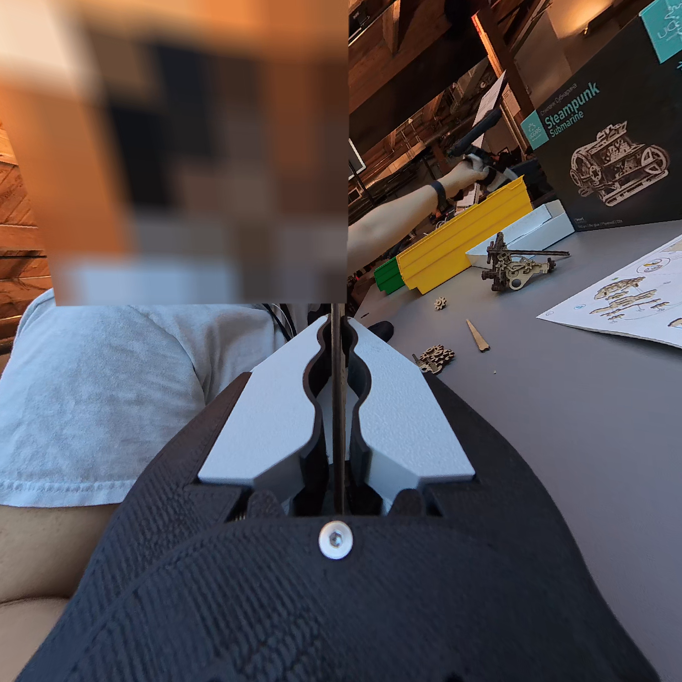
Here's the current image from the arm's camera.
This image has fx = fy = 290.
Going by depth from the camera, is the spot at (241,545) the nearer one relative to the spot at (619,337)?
Yes
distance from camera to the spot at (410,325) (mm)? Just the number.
504
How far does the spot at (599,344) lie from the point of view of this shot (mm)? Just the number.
193
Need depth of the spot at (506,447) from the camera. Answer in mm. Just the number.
71
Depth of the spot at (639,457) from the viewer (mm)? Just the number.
122
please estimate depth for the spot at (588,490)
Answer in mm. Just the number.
123
